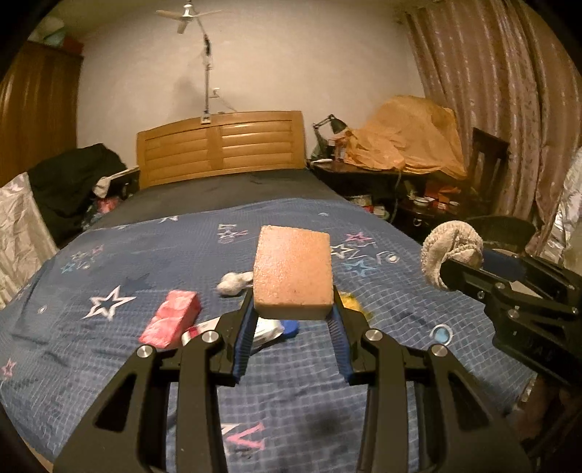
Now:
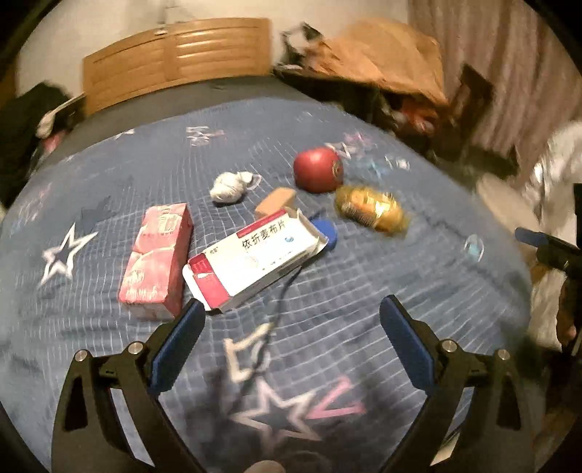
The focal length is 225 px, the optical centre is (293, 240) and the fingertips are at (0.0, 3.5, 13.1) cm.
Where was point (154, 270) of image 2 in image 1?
[164, 329]
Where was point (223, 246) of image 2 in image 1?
[211, 324]
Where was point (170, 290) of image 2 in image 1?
[170, 343]
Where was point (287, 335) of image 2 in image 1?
[235, 387]
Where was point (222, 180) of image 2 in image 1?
[226, 278]
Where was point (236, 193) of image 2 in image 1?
[235, 289]
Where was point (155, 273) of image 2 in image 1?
[165, 331]
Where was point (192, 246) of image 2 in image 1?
[197, 321]
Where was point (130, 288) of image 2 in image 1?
[147, 335]
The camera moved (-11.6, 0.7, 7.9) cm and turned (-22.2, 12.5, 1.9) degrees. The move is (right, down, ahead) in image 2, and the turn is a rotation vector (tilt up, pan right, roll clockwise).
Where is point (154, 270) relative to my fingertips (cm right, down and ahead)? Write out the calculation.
In image 1: (164, 329)
Lens distortion: too large to triangulate
Depth by eye ~ 17.5 cm
Right of the camera ~ -12.7 cm
Down from the camera ~ 2.7 cm
Offset = (right, down, depth) - fingertips = (-12.7, 2.7, 17.5) - (0.0, 3.5, 13.1) = (-12.7, -0.8, 4.4) cm
Between the fingers? no
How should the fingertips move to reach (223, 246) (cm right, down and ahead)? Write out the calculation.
In image 1: (211, 324)
Lens distortion: too large to triangulate
Depth by eye ~ 20.8 cm
Right of the camera ~ -6.7 cm
Down from the camera ~ 0.6 cm
Offset = (right, down, depth) - fingertips = (-6.7, 0.6, 20.8) - (0.0, 3.5, 13.1) = (-6.7, -2.9, 7.7) cm
Between the fingers? no
